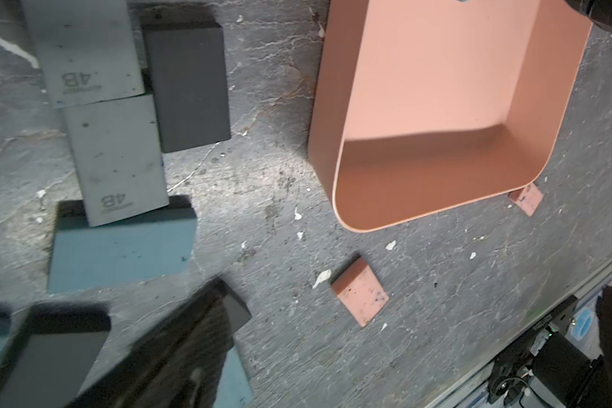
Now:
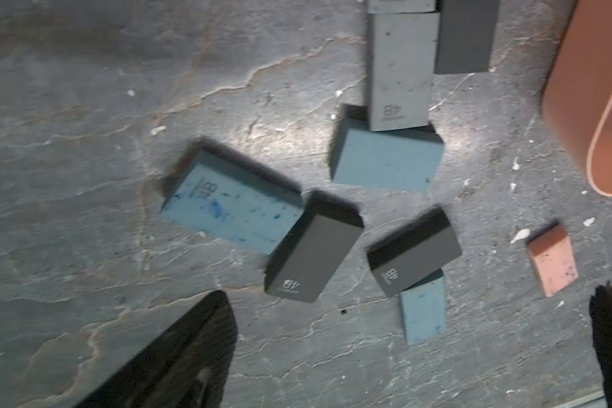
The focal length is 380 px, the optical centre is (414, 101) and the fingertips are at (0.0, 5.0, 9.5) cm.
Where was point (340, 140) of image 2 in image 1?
[52, 244]
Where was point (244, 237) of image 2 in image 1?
out of view
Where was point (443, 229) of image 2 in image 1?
[216, 304]
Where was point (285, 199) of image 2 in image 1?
out of view
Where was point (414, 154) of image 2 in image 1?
[158, 237]
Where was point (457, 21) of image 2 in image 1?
[175, 99]
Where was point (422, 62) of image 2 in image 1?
[143, 145]
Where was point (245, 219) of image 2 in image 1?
out of view
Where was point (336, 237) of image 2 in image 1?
[70, 352]
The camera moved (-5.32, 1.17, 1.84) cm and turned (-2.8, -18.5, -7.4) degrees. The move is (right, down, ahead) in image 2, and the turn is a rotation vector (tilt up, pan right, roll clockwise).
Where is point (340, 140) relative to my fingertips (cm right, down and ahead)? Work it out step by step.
In image 1: (52, 244)
Lens distortion: small
With the camera's turn undone = (52, 244) rotated by (2.8, 18.5, 7.4) degrees = (228, 166)
Disparity in x = 228 − 340 = -112 px
Pixels from centre = 228 − 414 = -186 px
Depth = (focal length × move right − pixels from centre × move ahead) ÷ disparity = (380 × (-5.32) − (-186) × 1.84) ÷ (-112) = (-2021.6 − (-342.24)) ÷ (-112) = -1679.36 ÷ (-112) = 15.0 cm
Right of the camera = (x − centre x) × depth ÷ focal length = (340 − 414) × 15.0 ÷ 380 = -2.9 cm
Down from the camera = (y − centre y) × depth ÷ focal length = (140 − 101) × 15.0 ÷ 380 = 1.5 cm
From the fingertips = (right, down, depth) − fingertips = (-2.9, 1.5, 15.0) − (0.0, 5.0, 9.5) = (-2.9, -3.5, 5.5) cm
Between the fingers? no
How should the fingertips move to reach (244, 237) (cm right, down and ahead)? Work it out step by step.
In image 1: out of view, so can't triangulate
Depth ≈ 14.9 cm
Right of the camera ≈ -6.7 cm
Down from the camera ≈ 5.0 cm
From the fingertips = (right, down, depth) − fingertips = (-6.7, 5.0, 14.9) − (0.0, 5.0, 9.5) = (-6.7, 0.0, 5.4) cm
Between the fingers? no
